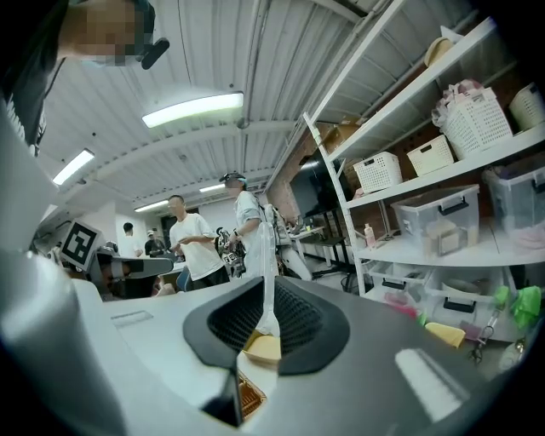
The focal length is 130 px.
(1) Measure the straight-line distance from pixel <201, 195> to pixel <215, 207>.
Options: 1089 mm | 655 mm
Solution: 655 mm
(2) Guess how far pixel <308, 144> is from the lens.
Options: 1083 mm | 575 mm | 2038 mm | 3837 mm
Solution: 2038 mm
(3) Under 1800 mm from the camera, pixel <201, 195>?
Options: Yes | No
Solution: No
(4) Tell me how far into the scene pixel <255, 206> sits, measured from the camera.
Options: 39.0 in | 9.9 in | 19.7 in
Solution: 39.0 in
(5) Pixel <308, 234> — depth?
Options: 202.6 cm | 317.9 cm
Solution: 202.6 cm
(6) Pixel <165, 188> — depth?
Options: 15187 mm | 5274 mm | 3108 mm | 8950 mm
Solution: 3108 mm
